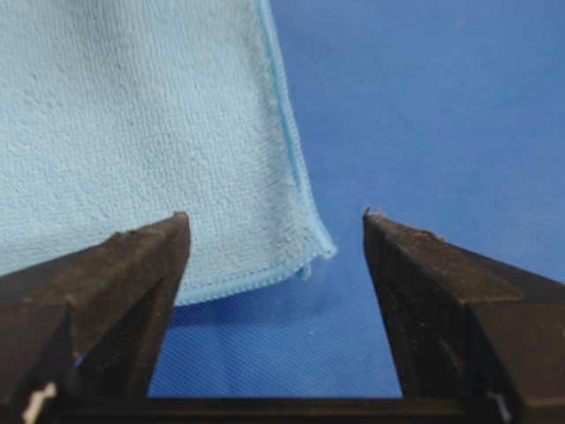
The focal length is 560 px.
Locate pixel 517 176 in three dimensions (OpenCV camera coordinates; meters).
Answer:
(0.101, -0.013, 0.230)

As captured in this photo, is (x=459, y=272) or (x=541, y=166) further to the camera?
(x=541, y=166)

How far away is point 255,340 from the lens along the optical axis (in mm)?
197

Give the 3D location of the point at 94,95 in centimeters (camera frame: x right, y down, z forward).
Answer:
(-6.1, -3.9, 19.4)

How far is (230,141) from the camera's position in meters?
0.199

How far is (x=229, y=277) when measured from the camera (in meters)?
0.189

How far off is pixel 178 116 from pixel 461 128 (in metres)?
0.115

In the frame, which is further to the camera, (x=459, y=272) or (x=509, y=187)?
(x=509, y=187)

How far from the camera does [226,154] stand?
7.77 inches

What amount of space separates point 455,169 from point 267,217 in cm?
8.3

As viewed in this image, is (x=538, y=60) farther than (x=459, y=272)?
Yes

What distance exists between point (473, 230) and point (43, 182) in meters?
0.161

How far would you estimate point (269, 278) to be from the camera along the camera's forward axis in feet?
0.630

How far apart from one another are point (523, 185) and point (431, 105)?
0.050 metres

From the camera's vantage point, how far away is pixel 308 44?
0.227 m

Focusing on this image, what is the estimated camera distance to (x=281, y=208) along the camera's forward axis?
0.198 meters

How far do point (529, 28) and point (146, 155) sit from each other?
0.174m

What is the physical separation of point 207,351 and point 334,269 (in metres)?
0.054

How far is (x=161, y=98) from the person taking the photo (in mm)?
195

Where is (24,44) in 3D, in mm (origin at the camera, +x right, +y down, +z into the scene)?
(-87, -58, 196)

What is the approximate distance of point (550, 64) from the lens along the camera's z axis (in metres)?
0.241
